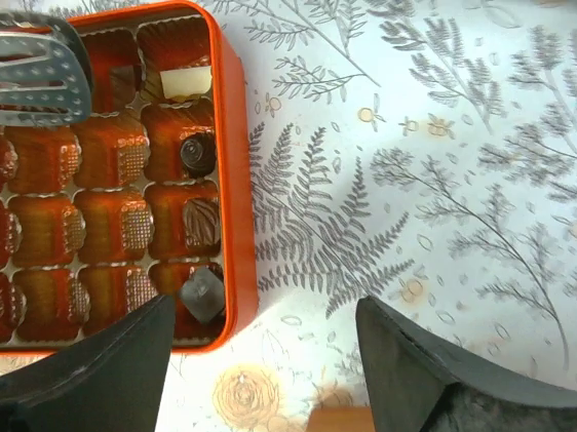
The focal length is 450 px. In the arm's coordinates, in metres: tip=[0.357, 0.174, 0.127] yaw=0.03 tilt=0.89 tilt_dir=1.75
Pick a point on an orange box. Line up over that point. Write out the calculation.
Orange box: pixel (25, 307)
Spot straight below the gripper: (306, 281)
Error right in the image ≈ -0.162 m
Error up in the image ≈ -0.013 m
Image right, in the arm's axes = (cos(yaw), sin(yaw)) = (cos(0.03), sin(0.03)) = (1.000, 0.030)
Image up, in the arm's axes = (-sin(yaw), cos(yaw)) = (-0.030, 1.000)
Move = error right × image right + error up × image up = -0.162 × (1.000, 0.030) + (-0.013) × (-0.030, 1.000) = (-0.162, -0.018) m
New position = tip + move = (0.357, 0.174) + (-0.162, -0.018) = (0.195, 0.156) m
Distance to move = √((-0.162)² + (-0.018)²) = 0.163 m
Lined up before the move (within 0.02 m)? 0.163 ≥ 0.02, so no
